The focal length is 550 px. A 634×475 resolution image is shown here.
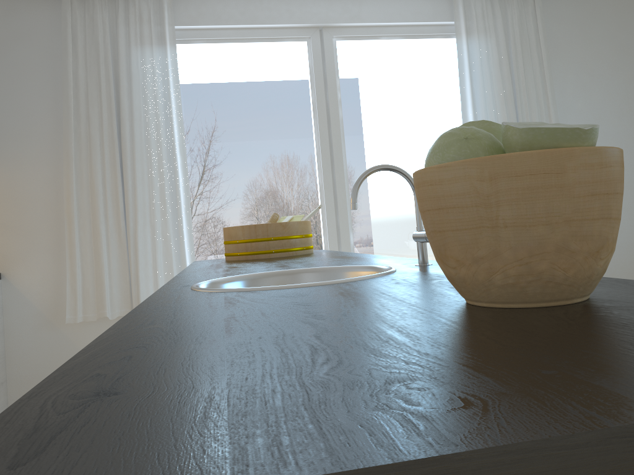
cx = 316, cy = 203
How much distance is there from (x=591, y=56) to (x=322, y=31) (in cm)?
205

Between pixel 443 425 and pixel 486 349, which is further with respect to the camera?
pixel 486 349

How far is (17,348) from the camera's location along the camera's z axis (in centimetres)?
332

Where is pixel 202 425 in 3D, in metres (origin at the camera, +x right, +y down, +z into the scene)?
(-0.05, 0.11, 0.26)

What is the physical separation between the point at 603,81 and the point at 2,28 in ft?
13.7

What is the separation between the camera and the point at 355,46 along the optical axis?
12.8ft

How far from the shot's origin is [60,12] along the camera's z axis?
3.49 meters

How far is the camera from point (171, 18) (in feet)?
11.8

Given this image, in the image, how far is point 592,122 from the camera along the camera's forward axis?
13.4ft

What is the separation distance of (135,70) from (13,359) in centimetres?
192

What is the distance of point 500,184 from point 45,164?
347cm

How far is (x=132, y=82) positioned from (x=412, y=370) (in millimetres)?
3462

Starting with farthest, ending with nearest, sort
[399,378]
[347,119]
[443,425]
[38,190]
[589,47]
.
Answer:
[589,47] > [347,119] > [38,190] > [399,378] > [443,425]

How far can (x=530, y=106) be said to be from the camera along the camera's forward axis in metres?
3.94

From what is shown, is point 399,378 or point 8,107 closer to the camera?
point 399,378

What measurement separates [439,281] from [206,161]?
3.05 meters

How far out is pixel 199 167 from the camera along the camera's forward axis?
144 inches

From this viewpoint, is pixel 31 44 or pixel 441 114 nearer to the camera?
pixel 31 44

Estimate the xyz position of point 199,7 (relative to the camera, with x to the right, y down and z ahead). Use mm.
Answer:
(-779, -1298, 3641)

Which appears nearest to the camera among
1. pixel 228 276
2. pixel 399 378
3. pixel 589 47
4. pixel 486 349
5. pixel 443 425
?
pixel 443 425

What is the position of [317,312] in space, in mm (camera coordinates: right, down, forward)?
(0, 119, 597)

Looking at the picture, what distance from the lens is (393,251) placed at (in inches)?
152

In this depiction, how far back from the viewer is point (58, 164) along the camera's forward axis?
11.2ft
